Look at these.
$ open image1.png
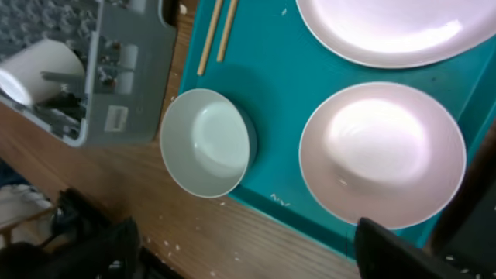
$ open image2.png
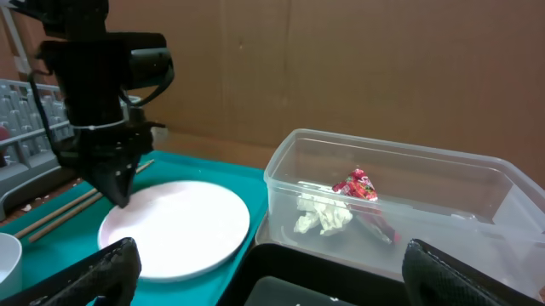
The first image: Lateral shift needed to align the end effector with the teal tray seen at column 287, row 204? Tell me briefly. Around 46mm to the right.
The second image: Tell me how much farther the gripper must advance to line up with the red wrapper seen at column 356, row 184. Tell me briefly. 294mm more.
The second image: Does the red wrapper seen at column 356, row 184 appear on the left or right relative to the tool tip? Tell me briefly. Right.
